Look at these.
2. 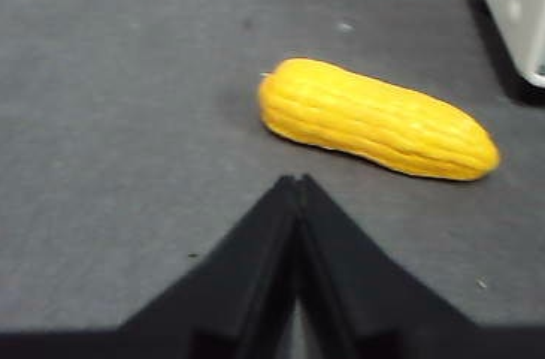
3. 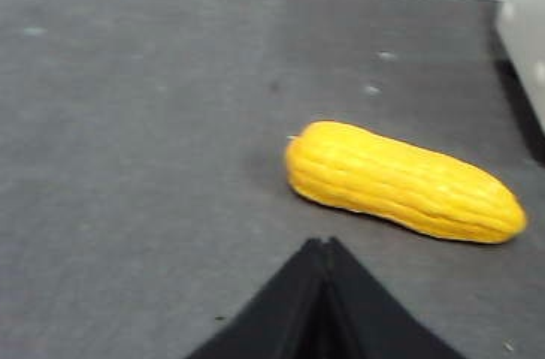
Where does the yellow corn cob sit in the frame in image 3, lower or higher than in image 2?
lower
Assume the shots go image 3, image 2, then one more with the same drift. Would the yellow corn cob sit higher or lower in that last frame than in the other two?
higher
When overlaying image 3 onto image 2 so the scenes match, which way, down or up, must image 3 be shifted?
up
